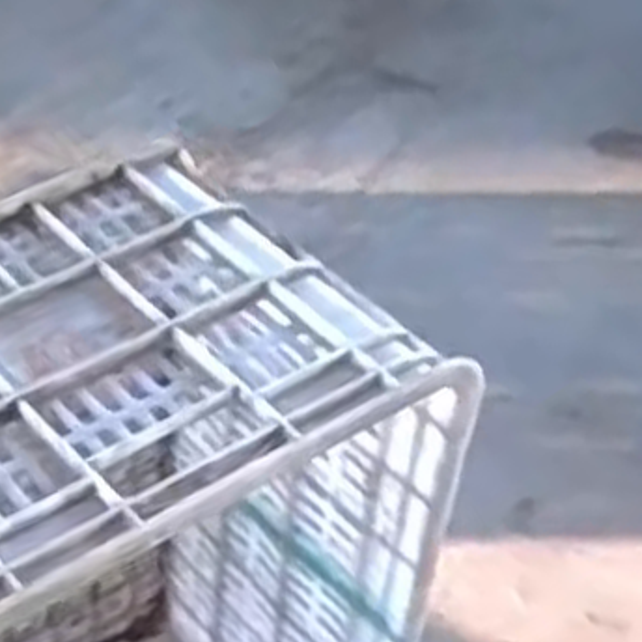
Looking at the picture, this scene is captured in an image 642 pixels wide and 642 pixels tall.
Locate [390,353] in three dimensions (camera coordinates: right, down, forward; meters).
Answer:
(0.038, 0.019, 0.783)

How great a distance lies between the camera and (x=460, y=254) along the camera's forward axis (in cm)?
163.2

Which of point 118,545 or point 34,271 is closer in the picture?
point 118,545

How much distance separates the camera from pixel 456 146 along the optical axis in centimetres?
186.0

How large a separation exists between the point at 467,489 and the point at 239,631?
1.266ft

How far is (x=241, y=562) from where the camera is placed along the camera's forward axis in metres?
1.085

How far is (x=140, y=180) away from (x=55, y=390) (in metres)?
0.193

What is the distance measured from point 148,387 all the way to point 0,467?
96 millimetres

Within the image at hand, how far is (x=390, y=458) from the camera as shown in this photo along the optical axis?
85.9 cm

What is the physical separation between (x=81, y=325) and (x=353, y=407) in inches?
6.60

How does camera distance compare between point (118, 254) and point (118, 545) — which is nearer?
point (118, 545)

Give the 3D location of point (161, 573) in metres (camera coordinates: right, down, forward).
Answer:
(-0.139, 0.222, 1.204)

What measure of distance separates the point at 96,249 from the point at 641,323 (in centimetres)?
87.3

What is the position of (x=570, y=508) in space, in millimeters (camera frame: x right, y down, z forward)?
(255, 194, 1458)

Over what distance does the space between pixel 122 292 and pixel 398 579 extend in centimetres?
27.1

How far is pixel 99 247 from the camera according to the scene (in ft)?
2.807

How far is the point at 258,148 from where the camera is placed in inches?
73.20

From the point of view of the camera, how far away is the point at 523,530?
1445 mm

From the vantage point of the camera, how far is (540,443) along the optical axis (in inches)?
58.18

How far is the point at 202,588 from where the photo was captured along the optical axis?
1.177 m
